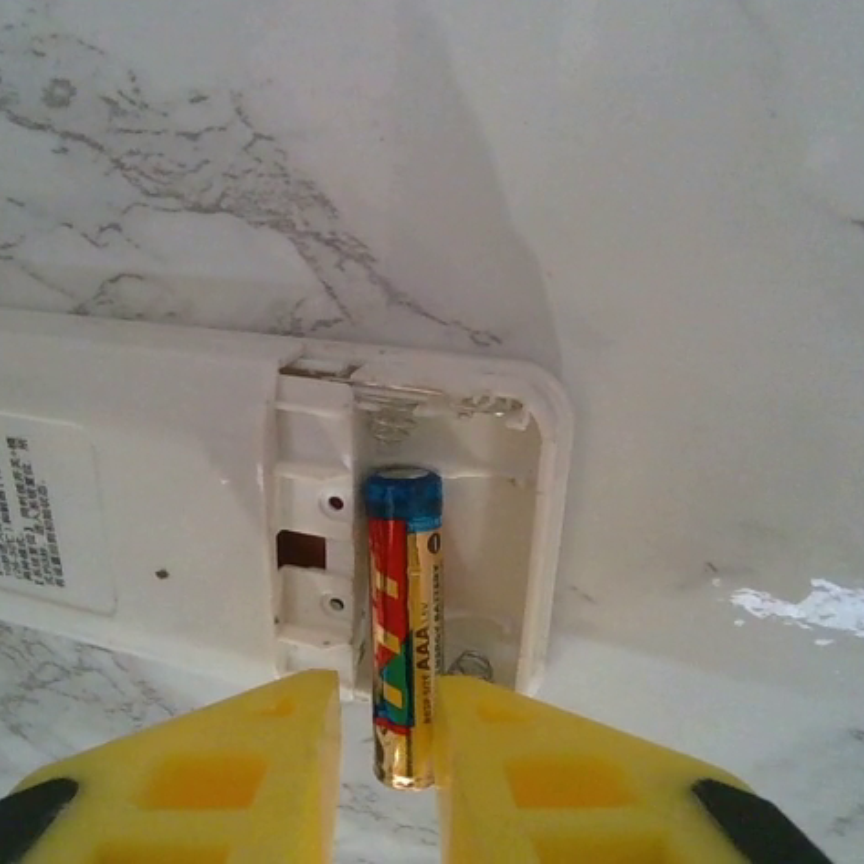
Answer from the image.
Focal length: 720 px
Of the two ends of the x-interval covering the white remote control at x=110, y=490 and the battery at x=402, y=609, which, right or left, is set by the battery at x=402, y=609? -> Right.
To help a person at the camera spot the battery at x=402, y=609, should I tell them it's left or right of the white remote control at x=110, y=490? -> Right.
